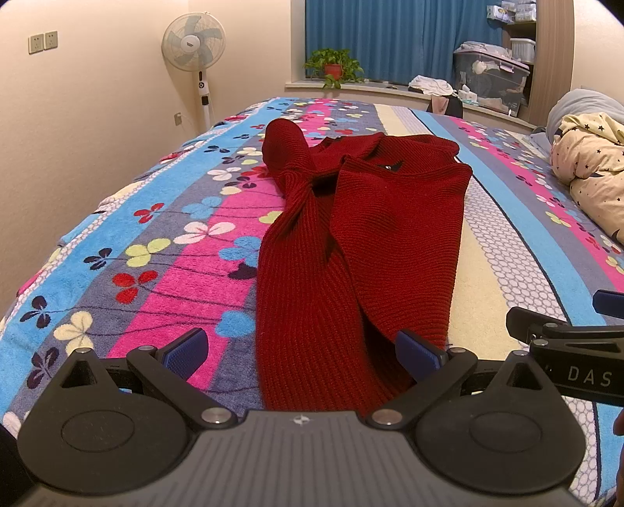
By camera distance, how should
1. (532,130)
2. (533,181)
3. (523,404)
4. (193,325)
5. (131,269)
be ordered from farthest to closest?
(532,130)
(533,181)
(131,269)
(193,325)
(523,404)

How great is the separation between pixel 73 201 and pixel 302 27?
7.203 feet

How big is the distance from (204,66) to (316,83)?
80.9 centimetres

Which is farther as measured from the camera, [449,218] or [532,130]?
[532,130]

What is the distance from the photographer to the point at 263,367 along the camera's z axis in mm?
223

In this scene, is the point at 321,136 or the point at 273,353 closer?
the point at 273,353

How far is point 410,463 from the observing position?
0.145ft

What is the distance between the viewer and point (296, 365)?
0.727ft

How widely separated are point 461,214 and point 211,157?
1.876ft

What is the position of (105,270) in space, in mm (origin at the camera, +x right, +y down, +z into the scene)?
(-265, 12, 324)

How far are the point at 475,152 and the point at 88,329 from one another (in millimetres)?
1113

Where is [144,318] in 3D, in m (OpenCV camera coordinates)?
(-0.168, 0.061, 0.270)

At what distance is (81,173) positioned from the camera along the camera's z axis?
108.7cm

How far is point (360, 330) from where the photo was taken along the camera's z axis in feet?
0.753

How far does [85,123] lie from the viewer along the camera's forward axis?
3.363 feet

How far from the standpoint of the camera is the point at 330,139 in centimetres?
66.5

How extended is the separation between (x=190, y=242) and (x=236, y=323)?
163mm

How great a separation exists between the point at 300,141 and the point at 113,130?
1.402 meters

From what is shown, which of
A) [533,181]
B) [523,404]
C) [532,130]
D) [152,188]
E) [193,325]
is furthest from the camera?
[532,130]

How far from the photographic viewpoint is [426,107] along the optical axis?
1.747 meters

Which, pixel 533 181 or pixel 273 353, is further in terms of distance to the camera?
pixel 533 181

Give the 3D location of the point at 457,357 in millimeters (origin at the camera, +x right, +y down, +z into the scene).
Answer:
(52, 33, 85)

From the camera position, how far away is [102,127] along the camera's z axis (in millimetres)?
1155
